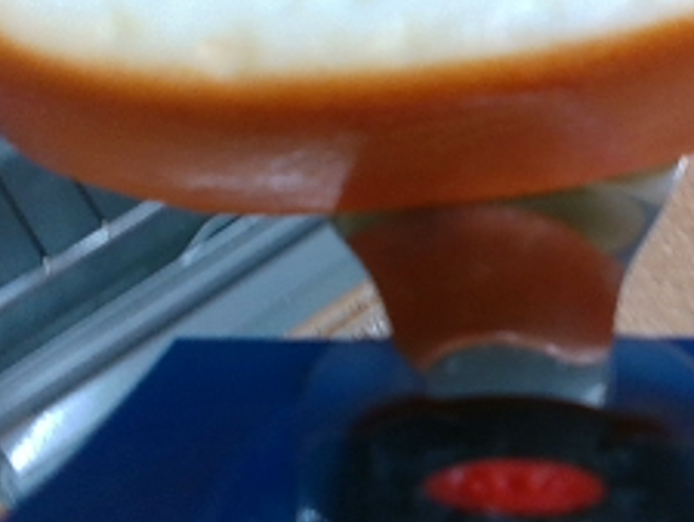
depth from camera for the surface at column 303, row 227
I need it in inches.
Depth: 12.6 inches.

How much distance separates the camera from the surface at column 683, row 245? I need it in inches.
Somewhere near 14.8 inches.

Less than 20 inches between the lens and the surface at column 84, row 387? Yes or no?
Yes

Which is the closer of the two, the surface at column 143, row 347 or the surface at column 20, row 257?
The surface at column 20, row 257, I think.

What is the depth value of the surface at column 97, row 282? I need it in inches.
Maybe 12.3 inches.

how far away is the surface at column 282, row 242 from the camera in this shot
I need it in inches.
Depth: 12.5 inches.

